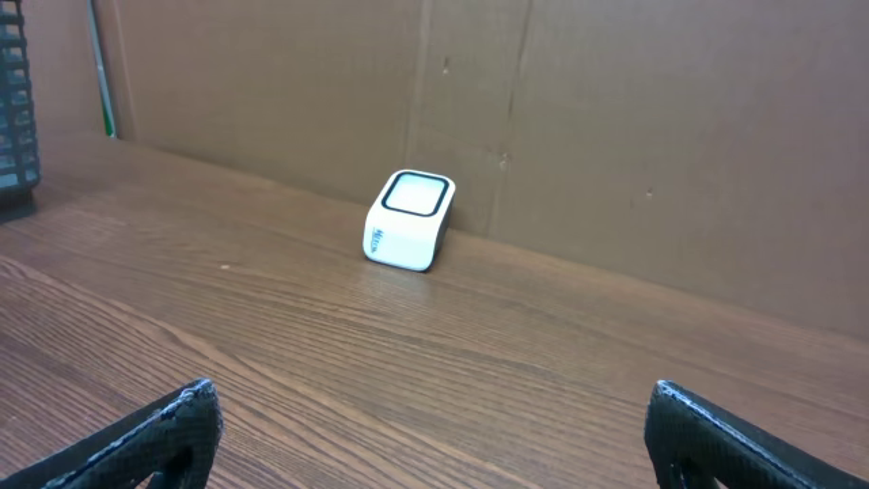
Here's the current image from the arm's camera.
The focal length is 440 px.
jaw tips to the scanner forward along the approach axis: 16.2 inches
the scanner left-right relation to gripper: left
